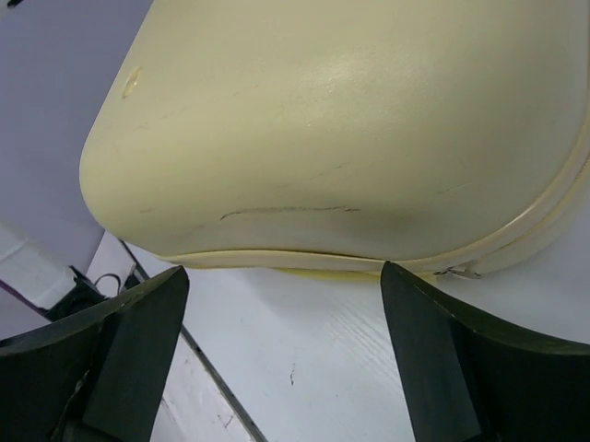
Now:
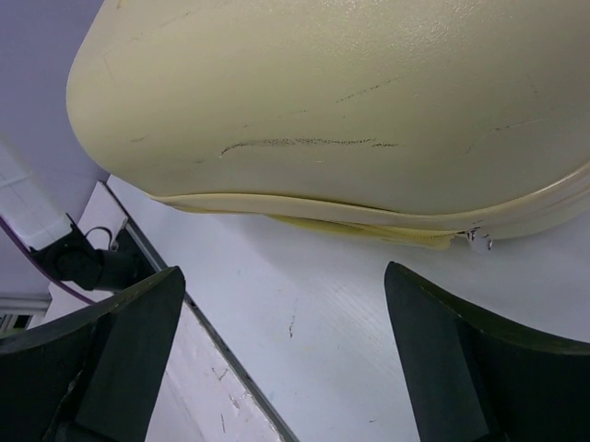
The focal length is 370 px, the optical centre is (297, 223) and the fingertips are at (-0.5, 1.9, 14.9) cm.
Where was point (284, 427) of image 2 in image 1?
out of view
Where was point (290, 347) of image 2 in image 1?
[292, 393]
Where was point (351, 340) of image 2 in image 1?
[350, 384]
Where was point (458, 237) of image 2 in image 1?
[438, 276]
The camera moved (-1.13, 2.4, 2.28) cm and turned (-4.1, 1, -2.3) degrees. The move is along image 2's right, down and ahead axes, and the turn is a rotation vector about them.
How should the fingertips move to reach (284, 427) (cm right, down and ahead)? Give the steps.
Same point in image 1: out of view, so can't triangulate
Depth ≈ 34.3 cm
Right of the camera ≈ -1.3 cm
Down from the camera ≈ 19.1 cm
Offset = (right, down, depth) − fingertips = (-1.3, 19.1, 34.3) − (-0.5, 1.9, 14.9) = (-0.8, 17.2, 19.4) cm
Between the fingers? no
